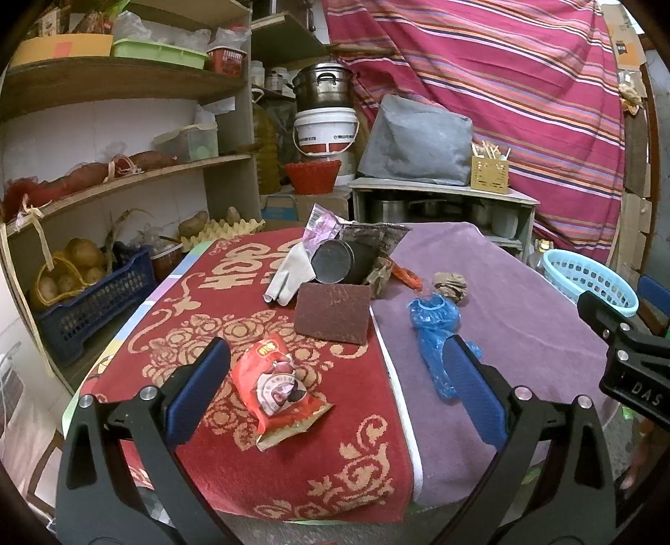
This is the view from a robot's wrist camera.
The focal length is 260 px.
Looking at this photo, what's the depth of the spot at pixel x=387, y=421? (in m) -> 0.180 metres
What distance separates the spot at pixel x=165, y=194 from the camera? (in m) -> 0.768 metres
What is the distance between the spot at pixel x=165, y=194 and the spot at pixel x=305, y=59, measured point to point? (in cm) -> 104.4 centimetres
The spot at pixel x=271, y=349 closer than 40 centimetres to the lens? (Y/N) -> Y
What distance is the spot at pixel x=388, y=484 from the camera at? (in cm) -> 13.0 centimetres
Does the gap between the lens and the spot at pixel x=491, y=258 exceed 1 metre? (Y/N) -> N
